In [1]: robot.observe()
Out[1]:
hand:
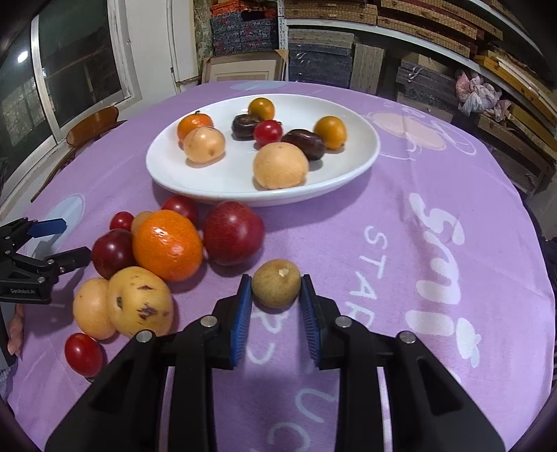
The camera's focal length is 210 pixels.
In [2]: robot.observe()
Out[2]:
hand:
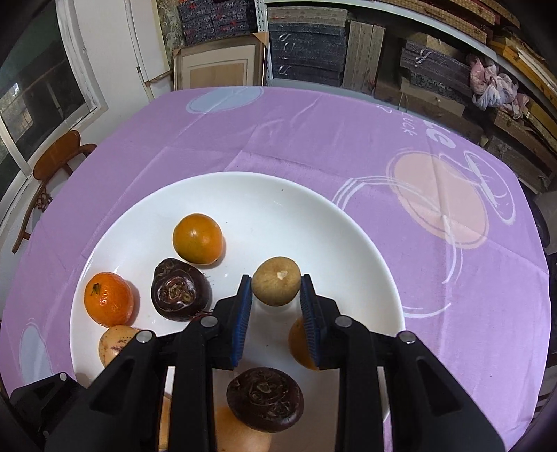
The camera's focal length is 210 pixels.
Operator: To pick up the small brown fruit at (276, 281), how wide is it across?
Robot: 2.6 cm or so.
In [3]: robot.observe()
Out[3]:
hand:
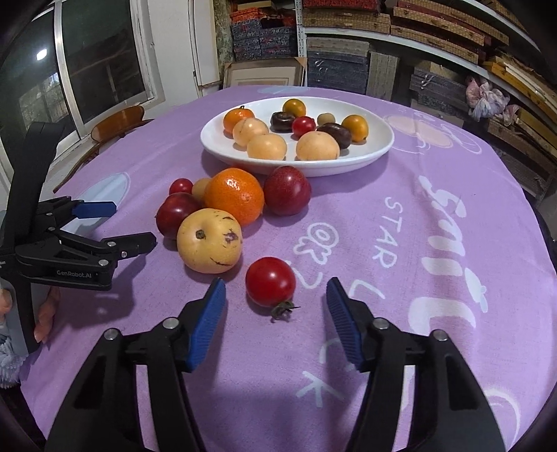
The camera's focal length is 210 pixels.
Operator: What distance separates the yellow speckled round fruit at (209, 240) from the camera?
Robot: Looks like 12.6 cm.
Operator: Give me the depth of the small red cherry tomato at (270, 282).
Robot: It's about 11.5 cm away.
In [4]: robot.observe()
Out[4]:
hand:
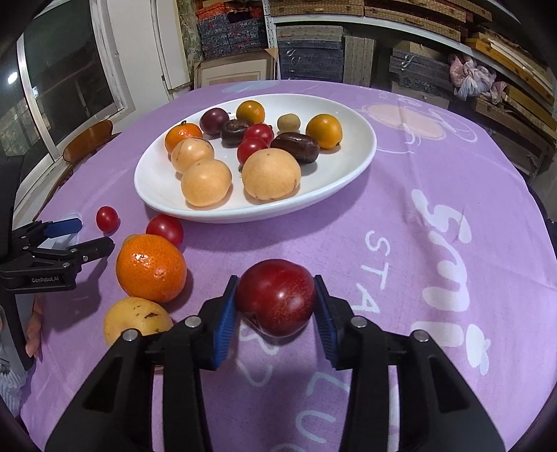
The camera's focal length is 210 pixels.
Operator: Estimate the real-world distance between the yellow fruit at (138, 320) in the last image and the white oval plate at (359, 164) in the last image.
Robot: 17.7 cm or so.
